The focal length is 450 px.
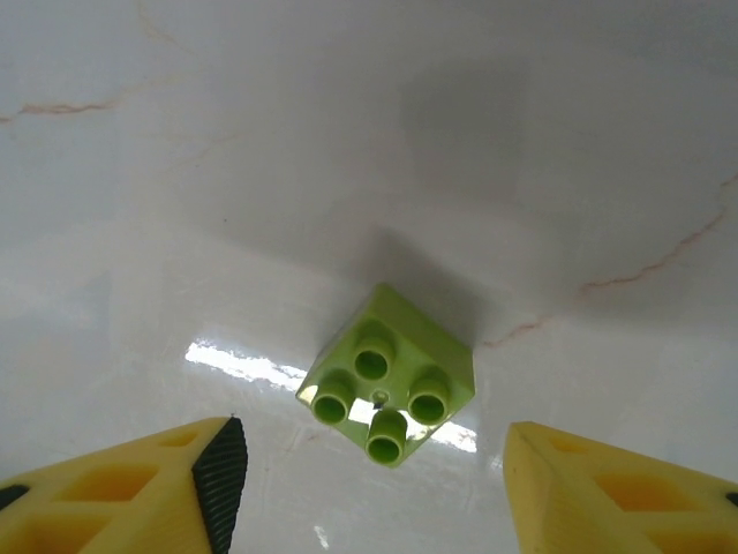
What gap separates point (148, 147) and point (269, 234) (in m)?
0.039

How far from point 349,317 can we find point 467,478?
2.39 inches

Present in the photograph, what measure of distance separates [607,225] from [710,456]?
0.070 m

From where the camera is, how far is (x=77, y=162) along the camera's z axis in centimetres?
12.3

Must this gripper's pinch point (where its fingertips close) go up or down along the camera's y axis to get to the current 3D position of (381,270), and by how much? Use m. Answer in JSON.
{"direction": "up", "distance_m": 0.035}

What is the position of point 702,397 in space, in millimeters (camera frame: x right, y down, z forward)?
(85, 30, 113)

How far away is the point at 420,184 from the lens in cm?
10.8

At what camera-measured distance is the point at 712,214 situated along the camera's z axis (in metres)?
0.099

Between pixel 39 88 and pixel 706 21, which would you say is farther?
pixel 39 88

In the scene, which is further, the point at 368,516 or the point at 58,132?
the point at 368,516

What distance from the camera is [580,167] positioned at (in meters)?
0.101

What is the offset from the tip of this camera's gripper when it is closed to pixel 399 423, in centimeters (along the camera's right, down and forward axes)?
(0.7, 0.1, 1.5)

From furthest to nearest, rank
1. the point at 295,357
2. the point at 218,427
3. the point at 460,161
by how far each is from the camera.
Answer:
the point at 295,357 > the point at 460,161 > the point at 218,427

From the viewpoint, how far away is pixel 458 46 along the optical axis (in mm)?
97

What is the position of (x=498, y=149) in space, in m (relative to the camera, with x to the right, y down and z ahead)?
(0.030, -0.029, 0.102)

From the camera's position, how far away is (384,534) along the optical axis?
0.147 metres

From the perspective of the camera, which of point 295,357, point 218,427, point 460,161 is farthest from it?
point 295,357

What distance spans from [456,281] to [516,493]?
5.0 cm

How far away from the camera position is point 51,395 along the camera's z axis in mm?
154

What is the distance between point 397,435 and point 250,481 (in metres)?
0.070

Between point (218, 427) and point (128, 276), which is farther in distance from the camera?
point (128, 276)

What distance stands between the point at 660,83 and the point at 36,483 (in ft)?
0.432

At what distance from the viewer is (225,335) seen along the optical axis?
5.21 inches

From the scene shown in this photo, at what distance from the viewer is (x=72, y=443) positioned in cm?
15.9

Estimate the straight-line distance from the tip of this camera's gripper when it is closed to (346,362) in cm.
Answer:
2.0

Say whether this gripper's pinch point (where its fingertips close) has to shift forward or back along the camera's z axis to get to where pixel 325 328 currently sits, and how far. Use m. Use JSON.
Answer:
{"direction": "forward", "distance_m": 0.032}

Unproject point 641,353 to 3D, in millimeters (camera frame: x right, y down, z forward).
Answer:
(69, 19, 112)
